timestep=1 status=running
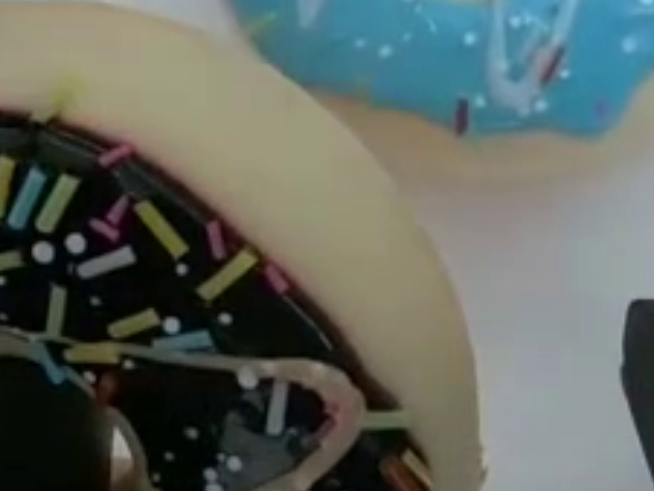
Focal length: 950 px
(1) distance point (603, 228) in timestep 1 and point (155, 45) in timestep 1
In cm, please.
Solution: Best guess: 8.3 cm.
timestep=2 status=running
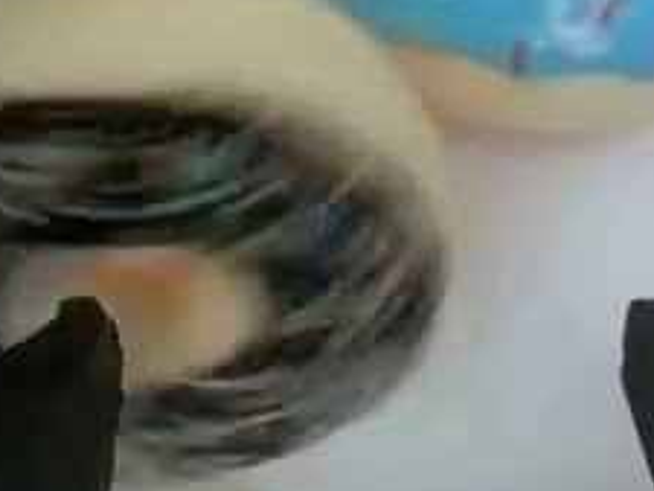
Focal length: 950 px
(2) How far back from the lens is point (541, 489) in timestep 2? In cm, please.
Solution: Somewhere near 14.7 cm.
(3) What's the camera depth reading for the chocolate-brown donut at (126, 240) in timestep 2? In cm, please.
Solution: Depth: 10.3 cm.
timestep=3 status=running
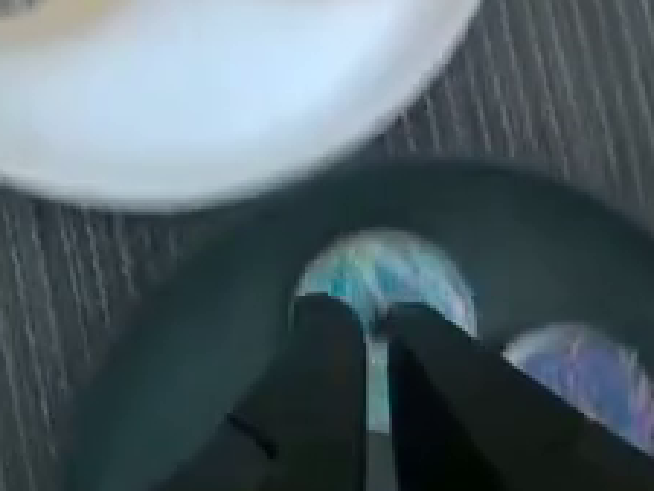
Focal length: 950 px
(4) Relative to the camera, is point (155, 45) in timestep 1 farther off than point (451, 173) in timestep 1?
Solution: No.
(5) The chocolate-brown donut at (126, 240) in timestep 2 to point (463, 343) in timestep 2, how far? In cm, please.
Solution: About 6.6 cm, straight-line.
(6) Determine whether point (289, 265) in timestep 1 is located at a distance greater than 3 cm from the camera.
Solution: Yes.
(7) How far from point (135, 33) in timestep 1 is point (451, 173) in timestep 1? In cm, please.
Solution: Around 6.1 cm.
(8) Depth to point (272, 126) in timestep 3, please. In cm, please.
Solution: I'd estimate 25.1 cm.
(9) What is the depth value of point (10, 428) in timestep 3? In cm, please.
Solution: Around 25.4 cm.
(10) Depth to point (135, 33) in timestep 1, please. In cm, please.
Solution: Depth: 8.0 cm.
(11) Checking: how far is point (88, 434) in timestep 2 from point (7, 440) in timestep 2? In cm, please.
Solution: They're about 2.0 cm apart.
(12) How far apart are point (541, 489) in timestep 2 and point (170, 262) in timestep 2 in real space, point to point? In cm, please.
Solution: About 7.3 cm, straight-line.
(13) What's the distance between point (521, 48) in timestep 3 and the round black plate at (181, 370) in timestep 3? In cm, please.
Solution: Somewhere around 13.5 cm.
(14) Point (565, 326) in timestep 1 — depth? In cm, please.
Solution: It's about 14.4 cm away.
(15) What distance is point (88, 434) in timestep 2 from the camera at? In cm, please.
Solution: Estimated at 9.3 cm.
